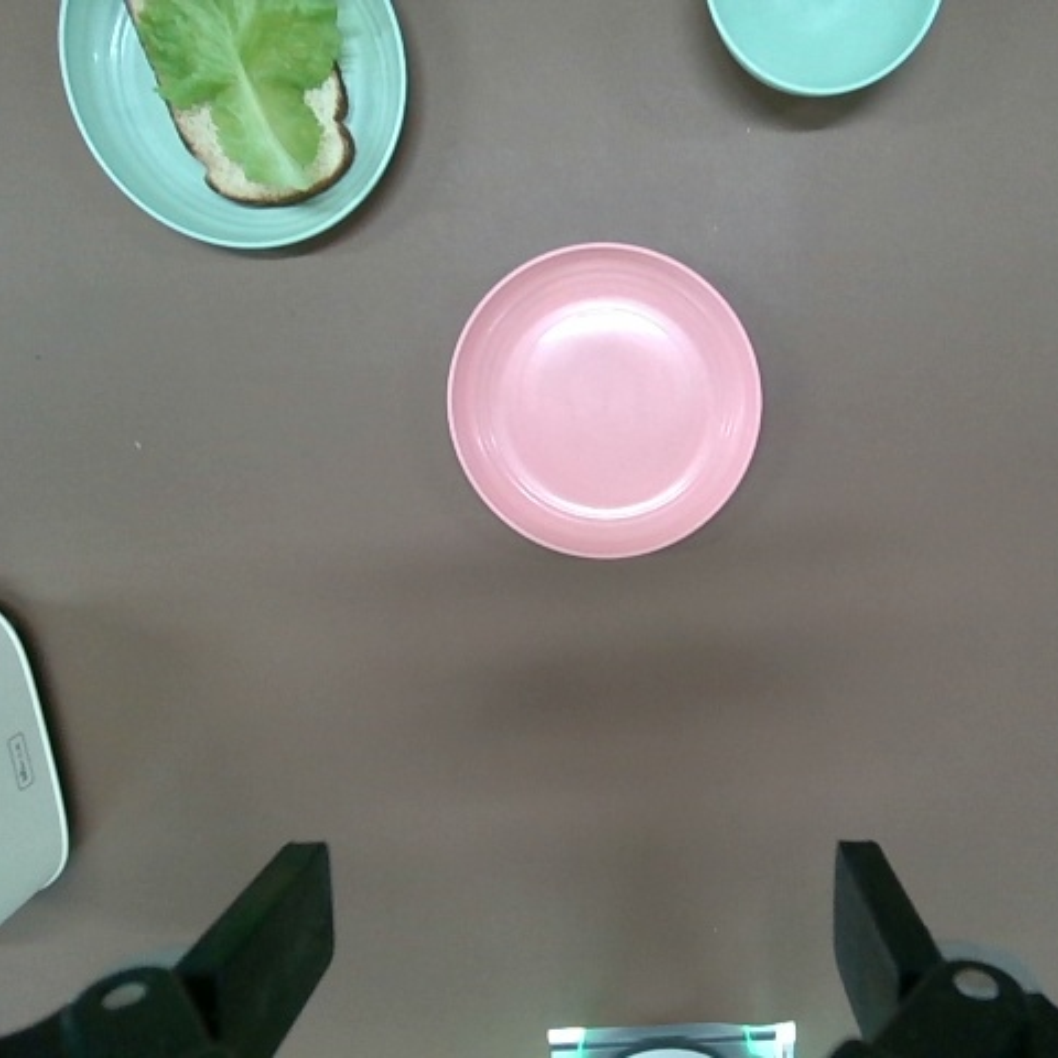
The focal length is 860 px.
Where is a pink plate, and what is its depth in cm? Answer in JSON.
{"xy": [605, 380], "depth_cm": 55.4}
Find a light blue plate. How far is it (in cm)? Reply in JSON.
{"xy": [801, 45], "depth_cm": 50.2}
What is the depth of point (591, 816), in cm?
62.6
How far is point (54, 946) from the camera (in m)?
0.646
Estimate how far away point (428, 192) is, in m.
0.533
